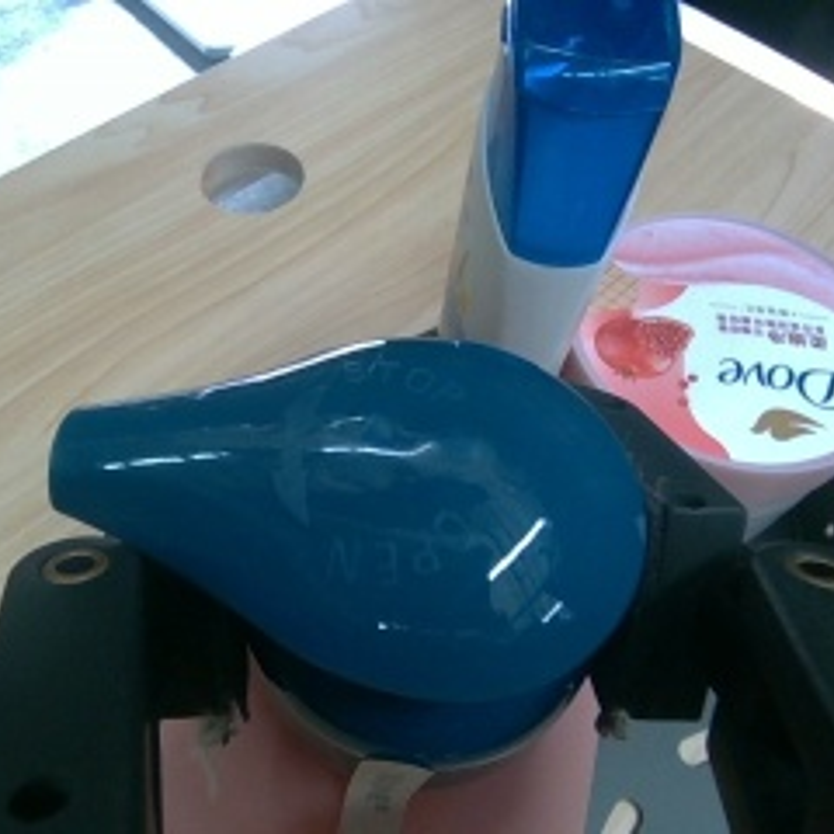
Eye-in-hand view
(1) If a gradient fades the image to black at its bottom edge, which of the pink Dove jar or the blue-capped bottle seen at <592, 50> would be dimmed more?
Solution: the pink Dove jar
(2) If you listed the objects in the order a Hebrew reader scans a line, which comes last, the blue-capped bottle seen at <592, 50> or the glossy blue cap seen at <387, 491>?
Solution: the glossy blue cap
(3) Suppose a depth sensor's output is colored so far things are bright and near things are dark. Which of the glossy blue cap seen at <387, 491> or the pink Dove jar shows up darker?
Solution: the glossy blue cap
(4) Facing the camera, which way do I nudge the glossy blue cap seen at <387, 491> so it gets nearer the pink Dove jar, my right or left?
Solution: left
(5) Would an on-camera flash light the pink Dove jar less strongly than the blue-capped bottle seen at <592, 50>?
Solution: yes
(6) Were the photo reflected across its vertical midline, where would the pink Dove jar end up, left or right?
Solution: left
